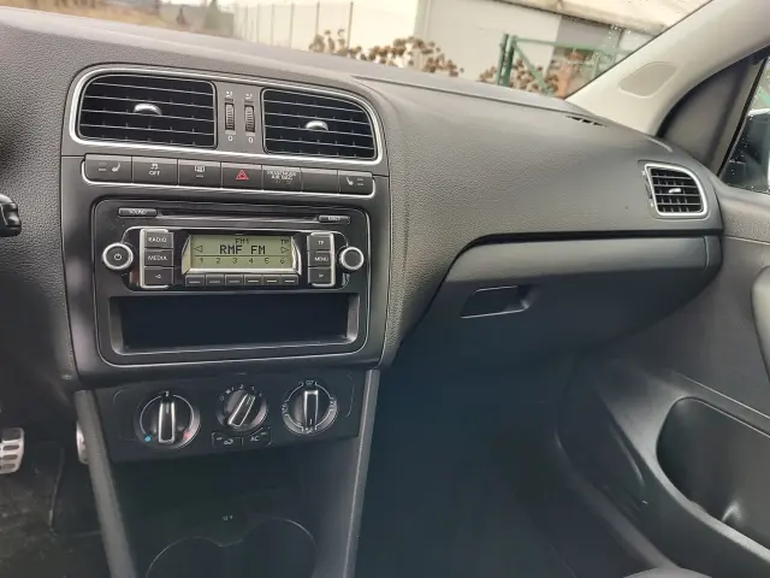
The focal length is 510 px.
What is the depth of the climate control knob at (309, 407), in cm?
48.5
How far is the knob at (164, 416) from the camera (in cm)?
44.0
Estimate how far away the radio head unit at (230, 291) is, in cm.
45.2
